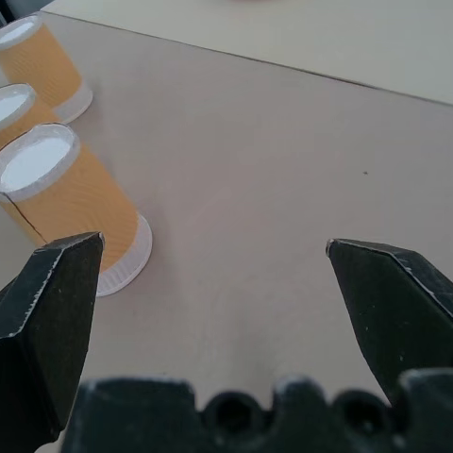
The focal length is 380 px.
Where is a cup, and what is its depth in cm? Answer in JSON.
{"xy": [45, 174], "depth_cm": 17.8}
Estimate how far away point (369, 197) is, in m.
0.217
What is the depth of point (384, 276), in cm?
7.7
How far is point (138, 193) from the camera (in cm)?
27.7
